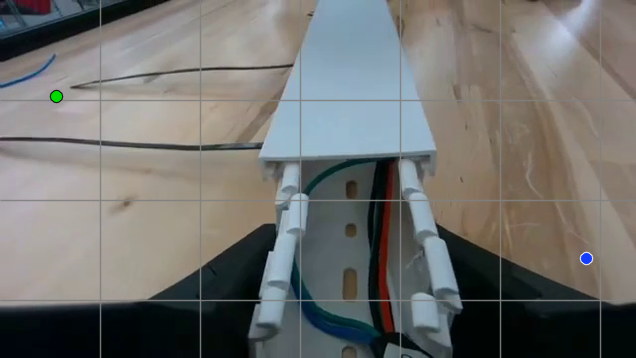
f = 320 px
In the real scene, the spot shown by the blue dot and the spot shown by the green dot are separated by 0.357 meters, point to point.
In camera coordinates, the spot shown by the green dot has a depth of 0.258 meters.
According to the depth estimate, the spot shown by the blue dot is 0.120 meters from the camera.
